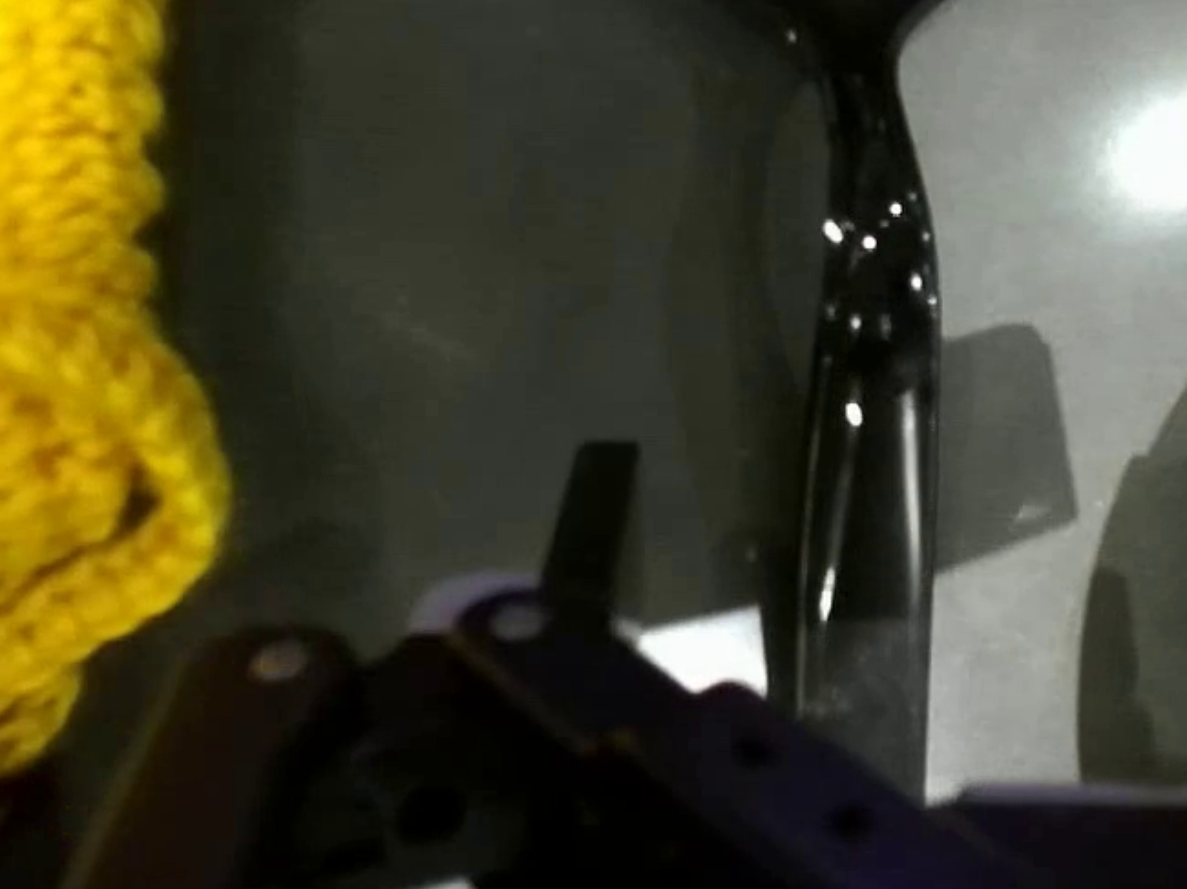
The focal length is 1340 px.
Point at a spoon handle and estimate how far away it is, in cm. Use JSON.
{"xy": [870, 510], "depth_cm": 18.8}
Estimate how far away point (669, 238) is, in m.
0.203
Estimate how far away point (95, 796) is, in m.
0.176
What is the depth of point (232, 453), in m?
0.184
